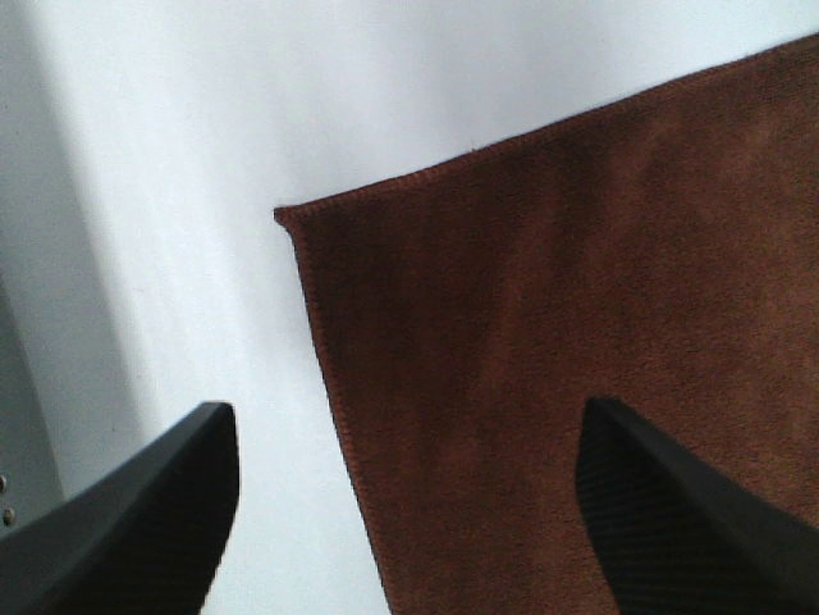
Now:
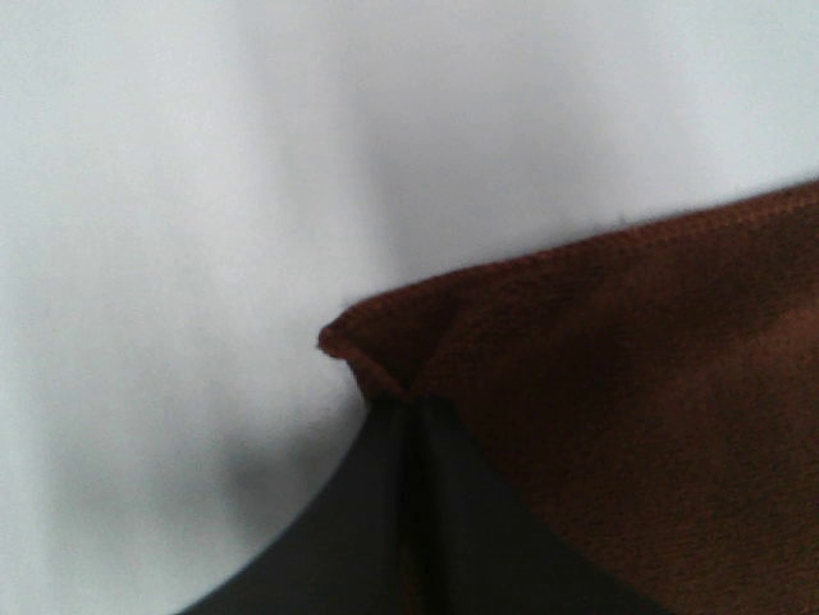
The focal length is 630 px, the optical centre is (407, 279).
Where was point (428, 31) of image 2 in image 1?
out of view
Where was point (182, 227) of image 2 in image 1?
[259, 61]
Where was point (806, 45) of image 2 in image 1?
out of view
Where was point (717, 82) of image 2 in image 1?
out of view
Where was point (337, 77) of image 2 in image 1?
out of view
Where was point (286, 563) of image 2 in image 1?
on the gripper
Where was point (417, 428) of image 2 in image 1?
on the gripper
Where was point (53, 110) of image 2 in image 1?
out of view
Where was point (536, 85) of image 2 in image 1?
out of view
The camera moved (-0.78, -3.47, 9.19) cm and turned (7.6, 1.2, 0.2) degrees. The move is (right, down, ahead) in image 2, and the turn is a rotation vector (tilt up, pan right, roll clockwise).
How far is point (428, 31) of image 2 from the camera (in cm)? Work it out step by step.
Same point in image 1: out of view, so can't triangulate
Depth ≈ 14.0 cm
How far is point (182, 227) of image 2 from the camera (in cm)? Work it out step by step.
Same point in image 1: (259, 61)
Lens distortion: small
Without the rotation = (259, 61) rotated by (-7.6, -1.2, -0.2) degrees = (250, 151)
Parallax in y = 151 - 227 = -76 px
Pixels from centre = 151 - 279 = -128 px
Depth = (focal length · move down - pixels from centre · move ahead) / parallax = (630 · (-3.47) - (-128) · 9.19) / (-76) = (-2186.1 - (-1176.32)) / (-76) = -1009.78 / (-76) = 13.3 cm
